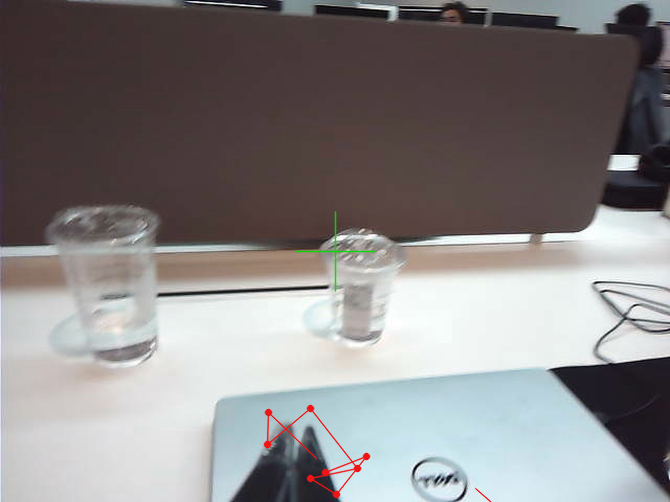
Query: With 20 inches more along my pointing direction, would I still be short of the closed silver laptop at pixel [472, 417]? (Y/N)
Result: N.
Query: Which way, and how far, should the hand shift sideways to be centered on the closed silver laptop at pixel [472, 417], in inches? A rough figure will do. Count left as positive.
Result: -5
